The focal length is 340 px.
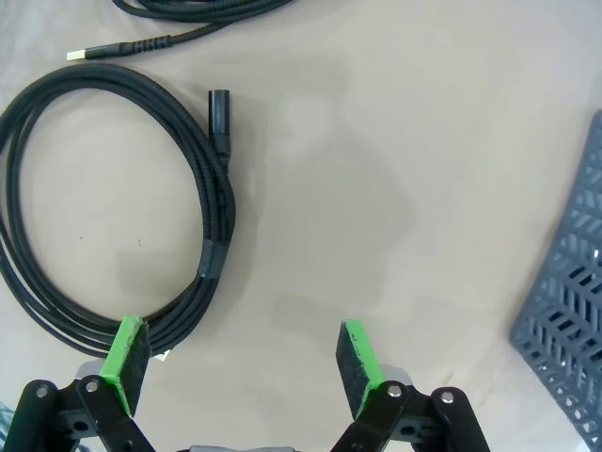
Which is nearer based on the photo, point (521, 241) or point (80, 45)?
point (80, 45)

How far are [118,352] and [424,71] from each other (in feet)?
0.632

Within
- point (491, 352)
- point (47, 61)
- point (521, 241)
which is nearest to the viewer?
point (47, 61)

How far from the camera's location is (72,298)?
18.5 cm

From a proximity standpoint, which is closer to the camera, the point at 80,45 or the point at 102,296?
the point at 80,45

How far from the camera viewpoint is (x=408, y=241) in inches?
7.50

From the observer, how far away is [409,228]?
18.8 centimetres

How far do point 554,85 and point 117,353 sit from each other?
0.917ft

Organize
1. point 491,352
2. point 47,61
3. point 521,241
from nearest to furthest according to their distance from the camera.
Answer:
point 47,61 < point 521,241 < point 491,352

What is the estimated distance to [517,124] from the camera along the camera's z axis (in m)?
0.175

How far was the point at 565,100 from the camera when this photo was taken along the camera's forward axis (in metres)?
0.171

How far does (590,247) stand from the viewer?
16.3cm

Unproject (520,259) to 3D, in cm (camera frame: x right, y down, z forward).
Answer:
(15.1, 1.7, 20.2)

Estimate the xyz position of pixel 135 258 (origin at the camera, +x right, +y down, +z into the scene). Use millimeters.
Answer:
(-94, 13, 181)

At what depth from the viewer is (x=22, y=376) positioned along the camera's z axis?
0.202 m

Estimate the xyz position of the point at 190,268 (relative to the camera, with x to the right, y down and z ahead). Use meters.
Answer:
(-0.062, 0.019, 0.185)

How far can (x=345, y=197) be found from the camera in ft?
0.591

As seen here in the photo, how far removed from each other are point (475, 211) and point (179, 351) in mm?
203

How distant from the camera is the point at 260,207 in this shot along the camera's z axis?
0.585ft

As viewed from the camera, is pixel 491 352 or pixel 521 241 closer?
pixel 521 241

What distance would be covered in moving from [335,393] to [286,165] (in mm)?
155

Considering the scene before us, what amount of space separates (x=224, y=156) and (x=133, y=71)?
2.56 inches
